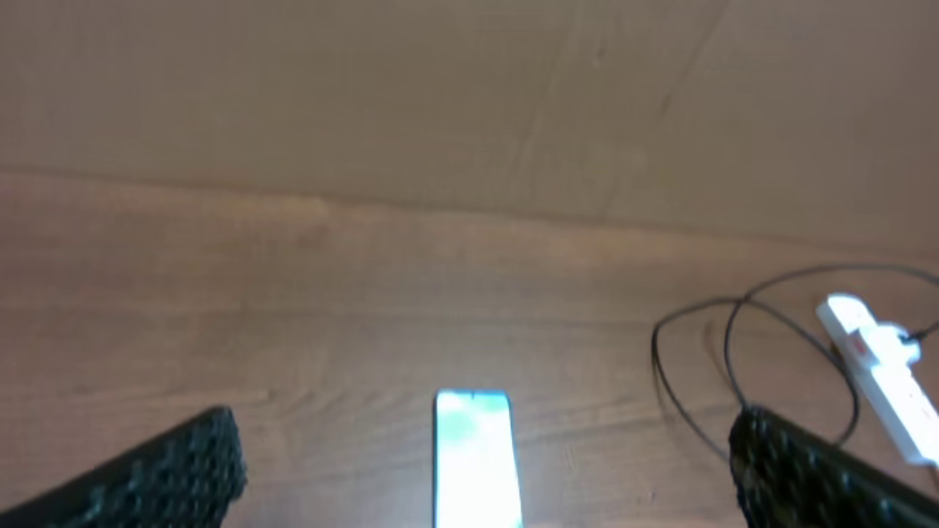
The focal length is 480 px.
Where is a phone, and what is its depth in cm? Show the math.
Pixel: (477, 499)
Endpoints: (435, 458), (514, 458)
Size in pixels = 514 - 435 = 79 px
Real size ~ 7.4 cm
Distance = focal length * real size / size in pixels = 480 * 7.4 / 79 = 45.0 cm
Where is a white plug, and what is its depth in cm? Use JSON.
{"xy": [869, 339], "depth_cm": 56.8}
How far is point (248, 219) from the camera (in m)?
0.558
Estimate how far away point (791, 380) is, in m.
0.572
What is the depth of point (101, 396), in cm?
41.5
